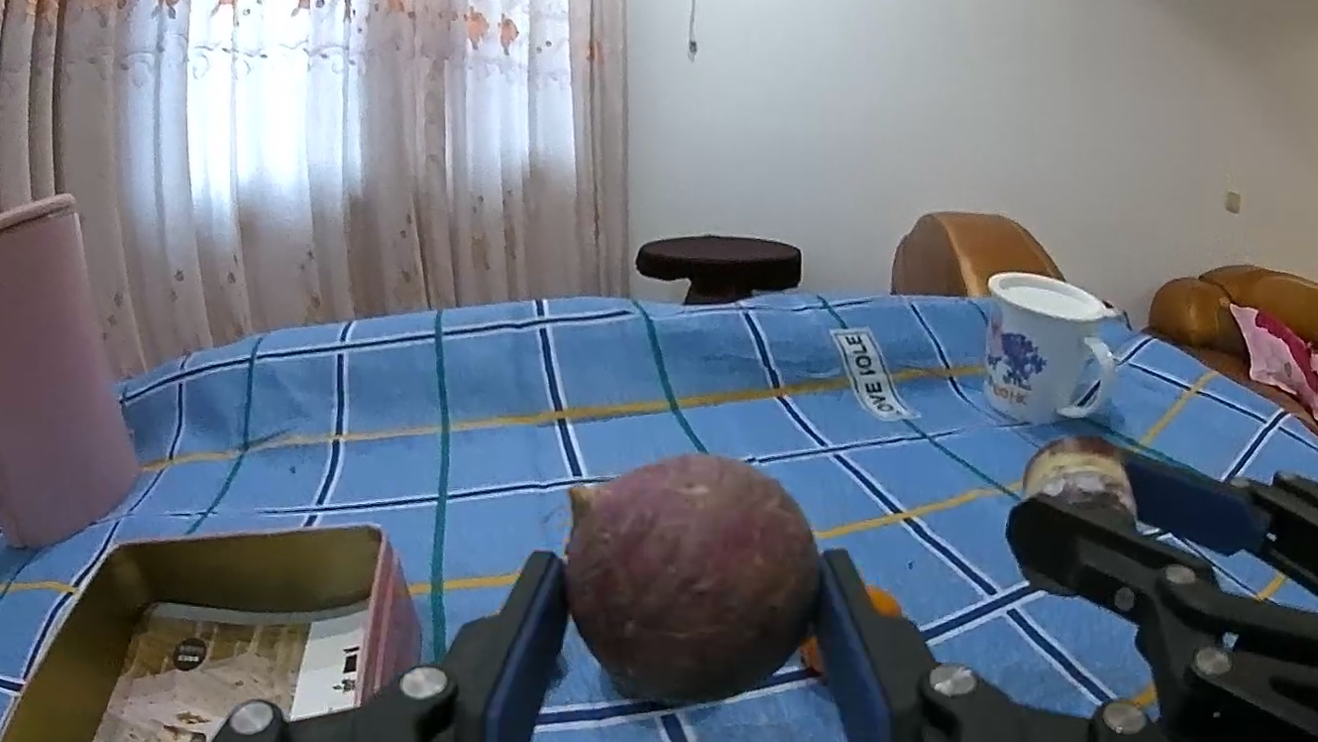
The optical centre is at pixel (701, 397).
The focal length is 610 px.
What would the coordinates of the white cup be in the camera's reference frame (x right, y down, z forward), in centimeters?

[25.7, -5.2, 38.3]

